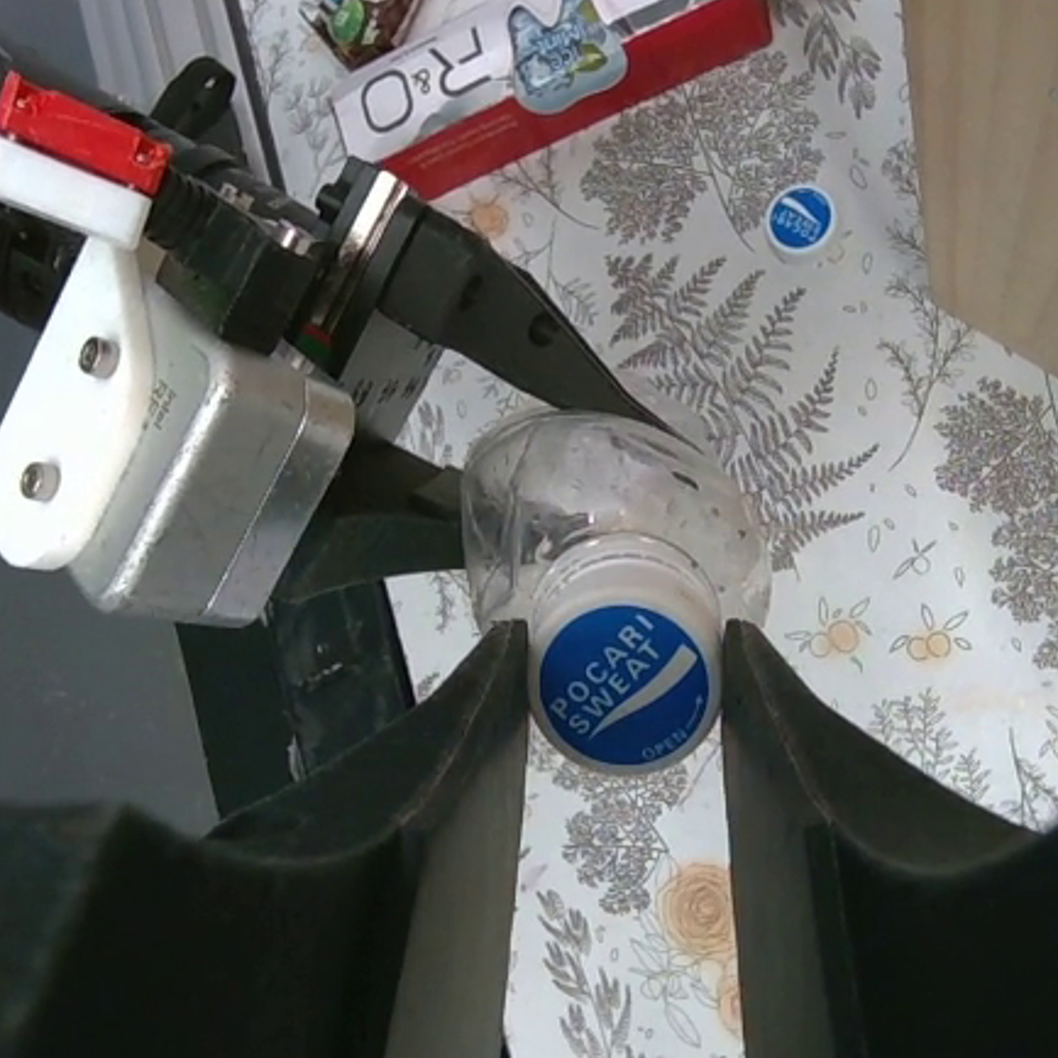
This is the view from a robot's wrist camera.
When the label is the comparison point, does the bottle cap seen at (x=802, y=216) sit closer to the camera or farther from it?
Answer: farther
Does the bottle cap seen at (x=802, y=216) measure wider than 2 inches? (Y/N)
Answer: N
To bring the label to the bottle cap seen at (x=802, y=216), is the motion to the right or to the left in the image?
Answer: right
